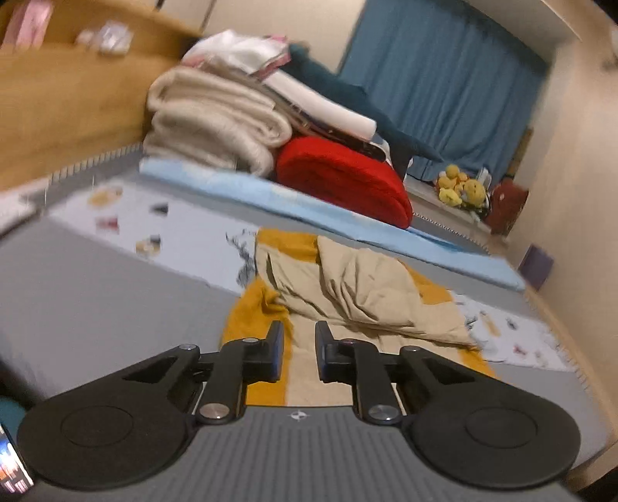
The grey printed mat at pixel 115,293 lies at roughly 0.430 m from the camera.
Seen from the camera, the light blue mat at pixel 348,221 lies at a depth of 1.034 m.
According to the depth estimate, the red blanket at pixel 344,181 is 1.033 m from the camera.
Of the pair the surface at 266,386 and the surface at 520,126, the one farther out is the surface at 520,126.
